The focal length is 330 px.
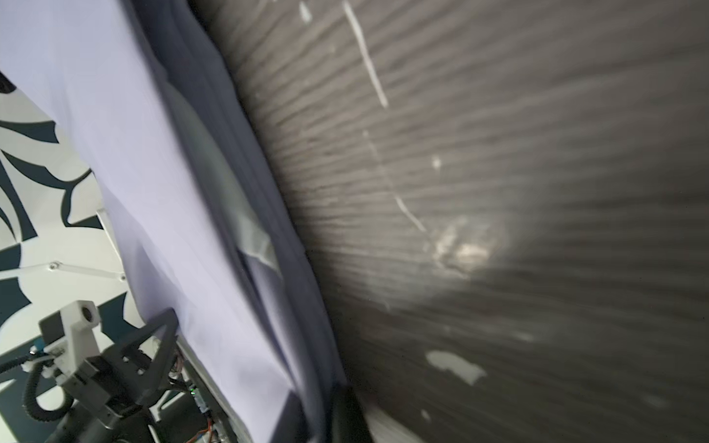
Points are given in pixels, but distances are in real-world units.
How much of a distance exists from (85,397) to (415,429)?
37.6 centimetres

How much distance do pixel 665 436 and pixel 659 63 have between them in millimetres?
43

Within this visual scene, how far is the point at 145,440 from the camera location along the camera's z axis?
1.330ft

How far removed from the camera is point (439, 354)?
0.074 m

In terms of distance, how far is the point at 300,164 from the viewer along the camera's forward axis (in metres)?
0.075

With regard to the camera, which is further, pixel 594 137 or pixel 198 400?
pixel 198 400

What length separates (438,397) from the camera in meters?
0.081

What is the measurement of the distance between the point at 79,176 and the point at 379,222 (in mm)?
787

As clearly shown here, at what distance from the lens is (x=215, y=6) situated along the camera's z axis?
67 mm

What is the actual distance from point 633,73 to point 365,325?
7.4 cm

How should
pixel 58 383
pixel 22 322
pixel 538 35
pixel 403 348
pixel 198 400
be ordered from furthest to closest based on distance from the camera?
pixel 22 322, pixel 198 400, pixel 58 383, pixel 403 348, pixel 538 35

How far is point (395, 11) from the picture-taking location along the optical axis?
4.5 centimetres

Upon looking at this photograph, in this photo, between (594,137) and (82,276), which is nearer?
(594,137)

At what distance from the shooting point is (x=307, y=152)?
71 mm

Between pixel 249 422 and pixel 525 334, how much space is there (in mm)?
157

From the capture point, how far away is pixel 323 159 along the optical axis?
0.069 m

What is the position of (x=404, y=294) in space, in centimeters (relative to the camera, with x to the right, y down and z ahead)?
(1.0, 1.5, 7.3)

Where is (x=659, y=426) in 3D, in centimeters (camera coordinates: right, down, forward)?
(3.9, 2.5, 4.6)

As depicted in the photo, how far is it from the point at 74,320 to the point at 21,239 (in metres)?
0.379

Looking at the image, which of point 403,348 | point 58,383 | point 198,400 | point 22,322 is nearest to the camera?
point 403,348

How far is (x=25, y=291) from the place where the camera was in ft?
1.875

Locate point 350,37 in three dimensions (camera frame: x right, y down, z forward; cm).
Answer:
(-0.1, -2.7, 5.1)

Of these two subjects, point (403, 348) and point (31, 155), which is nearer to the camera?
point (403, 348)
